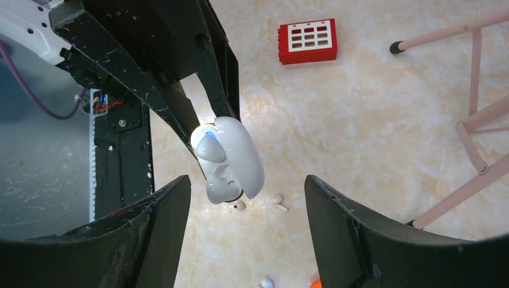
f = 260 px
L/R offset to the white stemmed earbud near (278, 198):
4.2 centimetres to the right
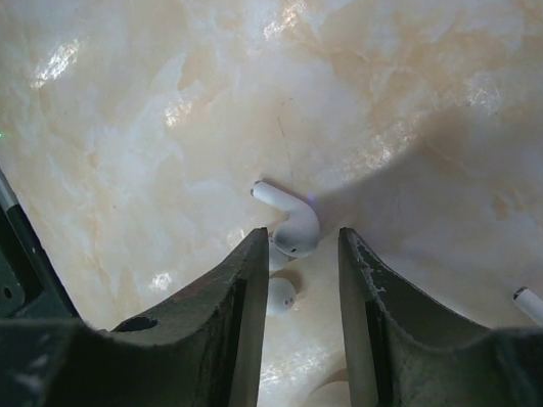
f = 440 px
L/R offset to the white earbud near (296, 233):
0.3 centimetres to the left
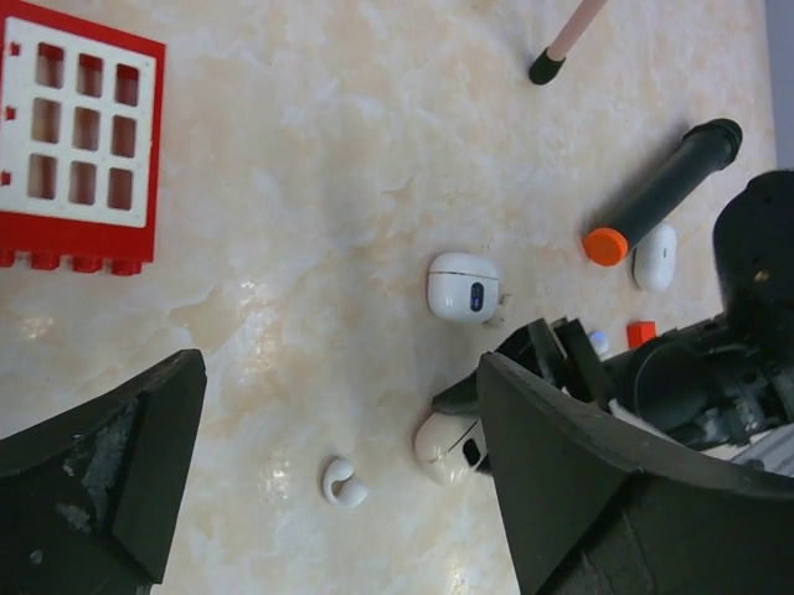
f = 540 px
L/R offset to the white earbud near (344, 489):
0.5 centimetres to the right
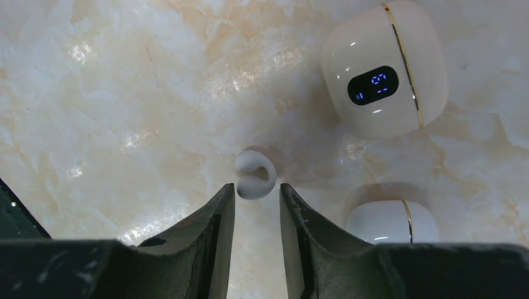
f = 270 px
L/R offset to the white charging case near (382, 62):
4.9 centimetres to the right
